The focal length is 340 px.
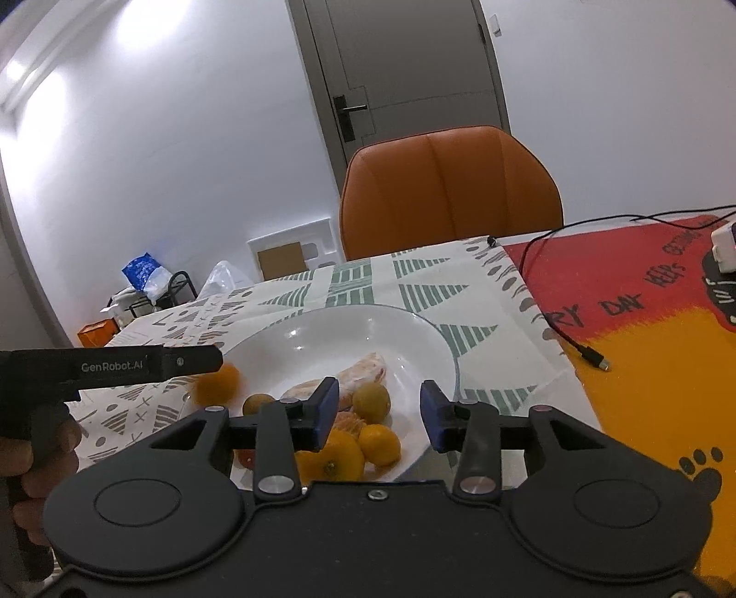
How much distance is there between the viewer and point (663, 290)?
0.904 ft

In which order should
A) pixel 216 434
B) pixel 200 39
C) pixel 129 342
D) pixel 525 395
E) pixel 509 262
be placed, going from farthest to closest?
pixel 200 39, pixel 129 342, pixel 509 262, pixel 525 395, pixel 216 434

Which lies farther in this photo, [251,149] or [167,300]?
[167,300]

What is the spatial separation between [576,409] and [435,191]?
2.076 ft

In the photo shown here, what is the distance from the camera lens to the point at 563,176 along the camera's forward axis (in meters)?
1.12

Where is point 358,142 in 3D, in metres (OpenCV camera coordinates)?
(-0.095, -0.777, 1.530)

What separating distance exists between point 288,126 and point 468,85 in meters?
0.91

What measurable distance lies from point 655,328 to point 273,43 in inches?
71.96

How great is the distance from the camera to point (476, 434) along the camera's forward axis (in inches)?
3.02

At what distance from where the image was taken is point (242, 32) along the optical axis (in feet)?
4.01

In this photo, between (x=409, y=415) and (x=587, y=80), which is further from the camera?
(x=587, y=80)

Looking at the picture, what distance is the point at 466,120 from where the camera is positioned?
1.46 meters

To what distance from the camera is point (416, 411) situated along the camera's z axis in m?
0.22

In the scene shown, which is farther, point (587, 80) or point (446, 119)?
point (446, 119)

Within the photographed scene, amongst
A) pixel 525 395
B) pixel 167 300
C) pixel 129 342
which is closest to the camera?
pixel 525 395

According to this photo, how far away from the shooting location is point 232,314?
44.6cm

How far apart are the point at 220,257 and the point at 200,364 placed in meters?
1.84

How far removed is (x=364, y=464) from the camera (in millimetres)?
183

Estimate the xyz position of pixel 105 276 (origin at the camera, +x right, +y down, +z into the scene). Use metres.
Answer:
(-1.908, -0.195, 1.840)

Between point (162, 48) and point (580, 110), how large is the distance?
2.03 m

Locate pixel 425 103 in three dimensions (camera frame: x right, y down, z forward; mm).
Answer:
(229, -957, 1433)

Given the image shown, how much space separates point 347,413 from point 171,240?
1.99 meters

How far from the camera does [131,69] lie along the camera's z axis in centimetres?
122.6
